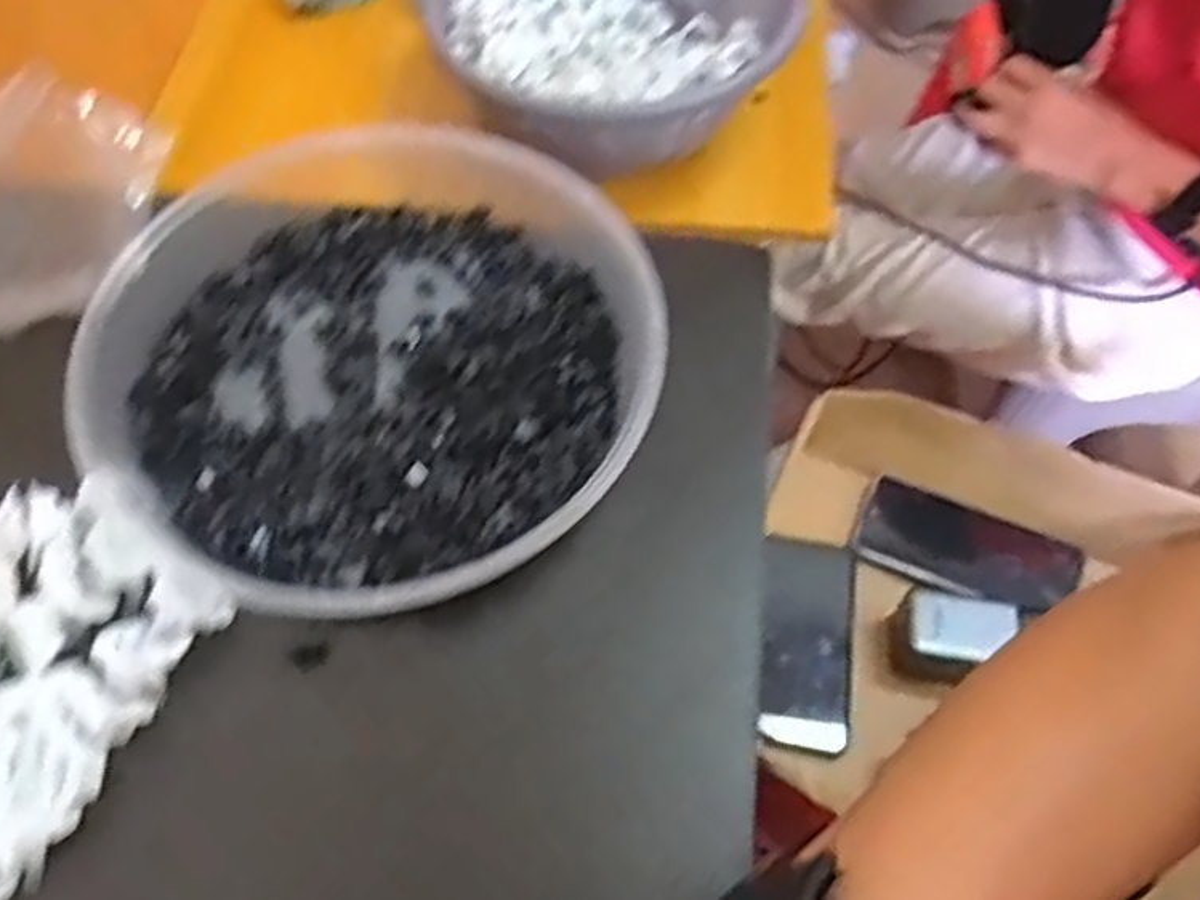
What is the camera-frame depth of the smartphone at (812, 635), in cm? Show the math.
Opposite edges: (809, 542), (800, 753)
True size parallel to the image plane ≈ 15.6 cm
Size in the image = √((809 − 800)² + (753 − 542)²) = 211 px
Focal length ≈ 1010 px
Distance from the camera = focal length × true size / size in the image = 1010 × 15.6 / 211 = 74.7 cm
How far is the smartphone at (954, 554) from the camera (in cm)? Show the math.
Opposite edges: (862, 508), (1076, 588)
True size parallel to the image plane ≈ 17.9 cm
Size in the image = √((1076 − 862)² + (588 − 508)²) = 228 px
Distance from the camera = focal length × true size / size in the image = 1010 × 17.9 / 228 = 79.3 cm
